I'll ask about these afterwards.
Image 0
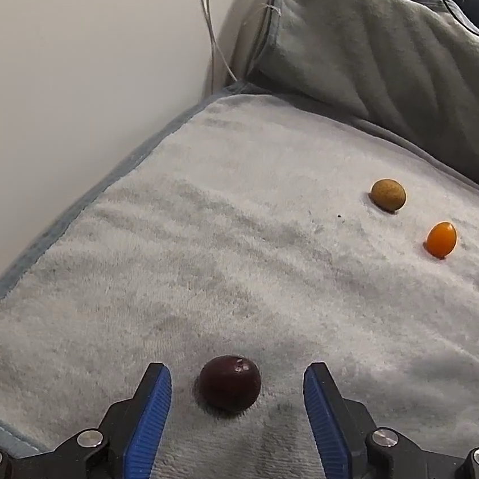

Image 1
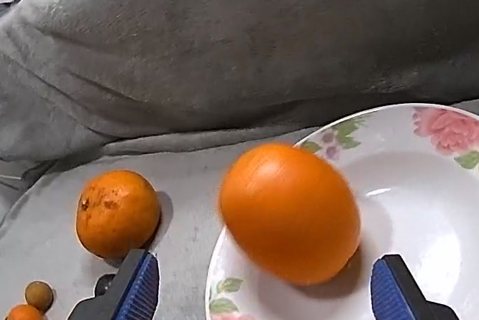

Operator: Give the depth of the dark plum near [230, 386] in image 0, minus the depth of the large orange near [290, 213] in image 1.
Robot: -7.3 cm
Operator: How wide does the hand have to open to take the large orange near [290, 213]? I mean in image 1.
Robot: 7.5 cm
